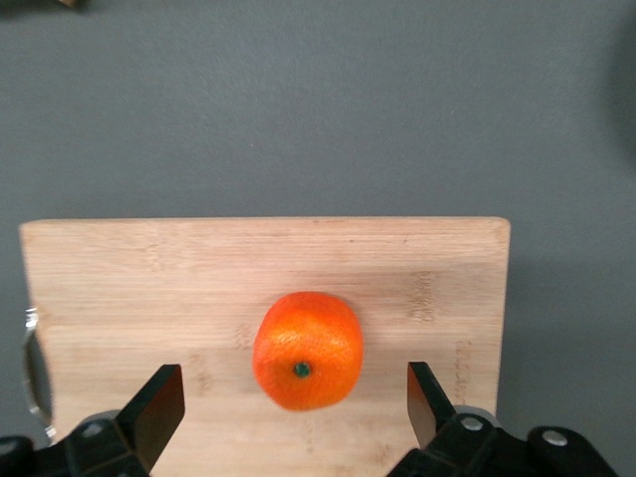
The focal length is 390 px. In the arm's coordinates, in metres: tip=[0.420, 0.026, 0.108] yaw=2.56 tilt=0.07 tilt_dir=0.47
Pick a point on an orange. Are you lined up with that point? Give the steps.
Orange: at (307, 350)
Where the gripper would land: (305, 342)
Offset right in the image ≈ 0.001 m
Offset up in the image ≈ -0.004 m
Image right, in the arm's axes = (cos(yaw), sin(yaw)) = (cos(2.56), sin(2.56)) = (-0.836, 0.549)
Image up, in the arm's axes = (-sin(yaw), cos(yaw)) = (-0.549, -0.836)
Move = offset right × image right + offset up × image up = 0.001 × (-0.836, 0.549) + (-0.004) × (-0.549, -0.836) = (0.001, 0.004) m
Goal = tip + move = (0.420, 0.026) + (0.001, 0.004) = (0.421, 0.030) m
Distance to move = √(0.001² + 0.004²) = 0.004 m
Lined up (within 0.02 m)? 0.004 < 0.02, so yes
